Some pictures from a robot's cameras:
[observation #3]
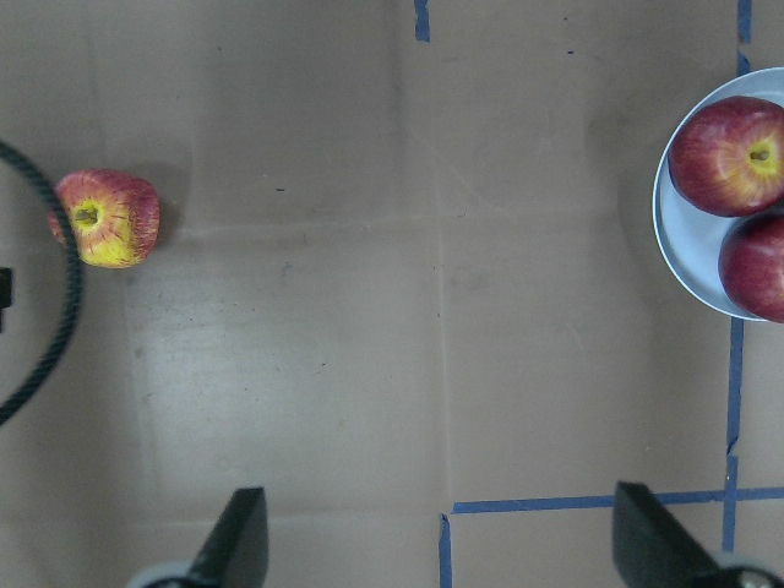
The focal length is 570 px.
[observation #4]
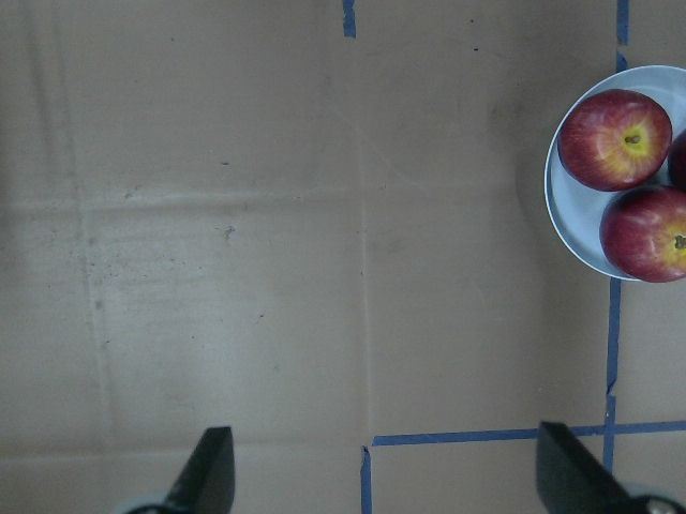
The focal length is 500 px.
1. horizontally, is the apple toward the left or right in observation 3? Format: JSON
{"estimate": "left"}
